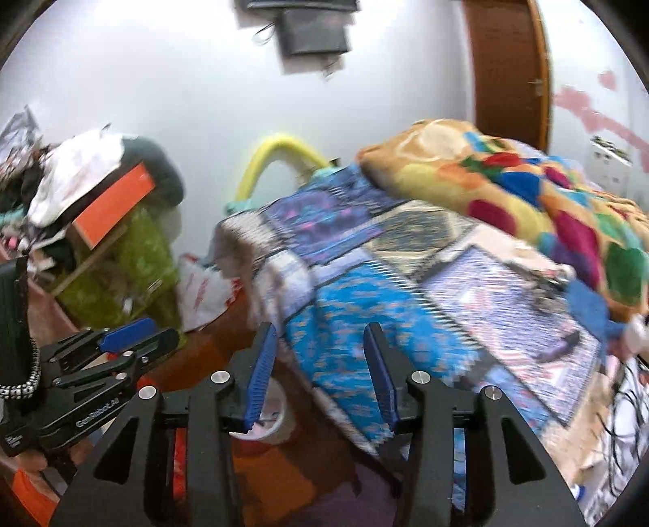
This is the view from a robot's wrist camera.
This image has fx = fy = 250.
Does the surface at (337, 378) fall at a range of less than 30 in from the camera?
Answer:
Yes.
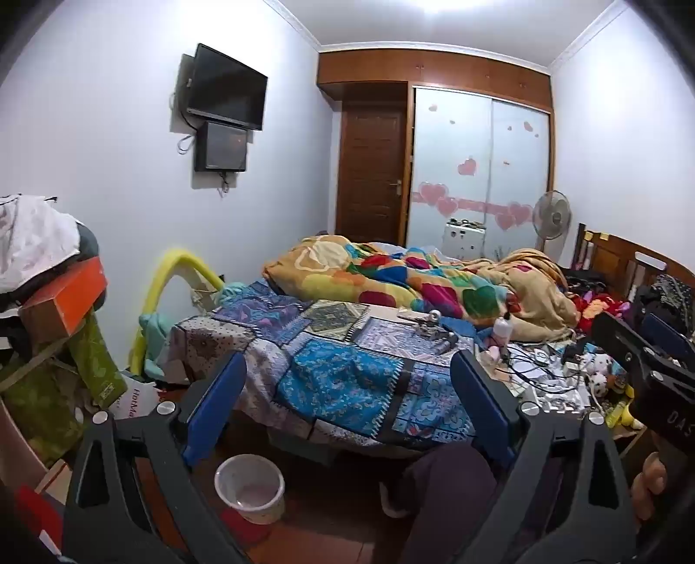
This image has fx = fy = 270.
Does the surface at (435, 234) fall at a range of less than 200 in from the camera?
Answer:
Yes.
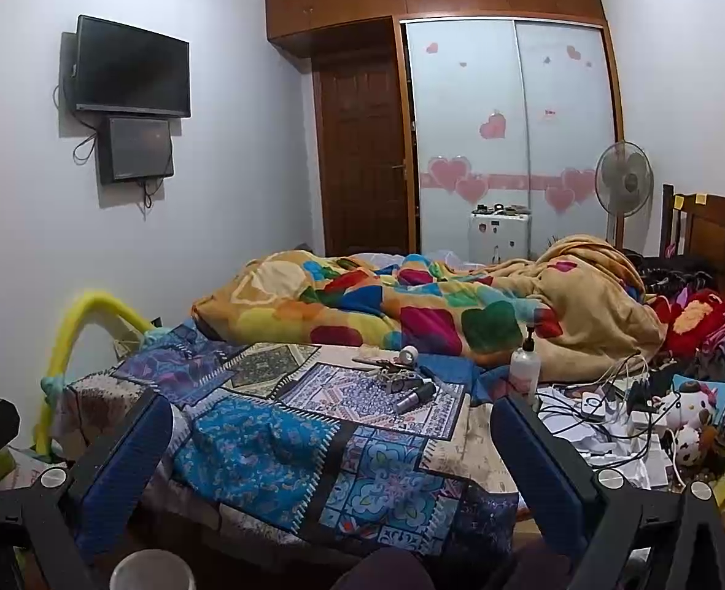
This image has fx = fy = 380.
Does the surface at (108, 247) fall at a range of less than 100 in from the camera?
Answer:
Yes.
